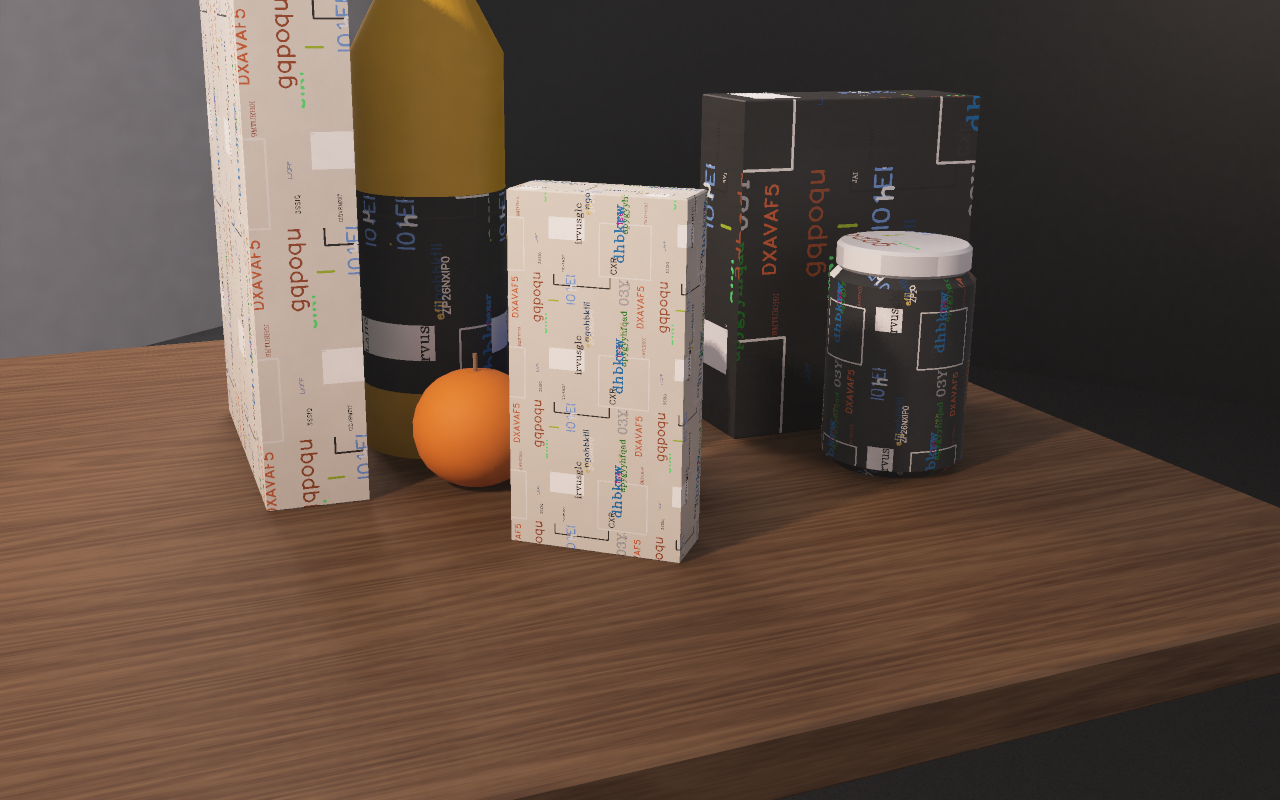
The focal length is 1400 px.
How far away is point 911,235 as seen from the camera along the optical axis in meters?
0.82

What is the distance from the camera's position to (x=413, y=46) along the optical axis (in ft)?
2.50

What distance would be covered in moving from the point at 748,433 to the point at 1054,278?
11.700 feet

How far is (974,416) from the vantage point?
0.93 m

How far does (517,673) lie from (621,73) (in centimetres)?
438.9

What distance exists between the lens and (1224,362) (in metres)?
4.03

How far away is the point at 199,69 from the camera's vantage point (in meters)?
4.55

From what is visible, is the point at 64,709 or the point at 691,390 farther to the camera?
the point at 691,390

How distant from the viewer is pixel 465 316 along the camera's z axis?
811mm

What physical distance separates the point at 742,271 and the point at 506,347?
15.0cm

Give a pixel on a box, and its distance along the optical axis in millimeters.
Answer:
[795,219], 847 millimeters

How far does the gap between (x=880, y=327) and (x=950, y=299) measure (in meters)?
0.04

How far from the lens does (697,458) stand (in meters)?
0.69

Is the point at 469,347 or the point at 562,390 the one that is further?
the point at 469,347

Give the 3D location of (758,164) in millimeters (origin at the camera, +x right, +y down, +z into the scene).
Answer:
(70, -139, 828)

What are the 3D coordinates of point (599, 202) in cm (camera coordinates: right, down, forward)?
(-1.9, -9.1, 64.5)

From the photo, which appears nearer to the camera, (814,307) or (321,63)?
(321,63)

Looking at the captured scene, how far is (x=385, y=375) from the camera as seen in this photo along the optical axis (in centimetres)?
82.1
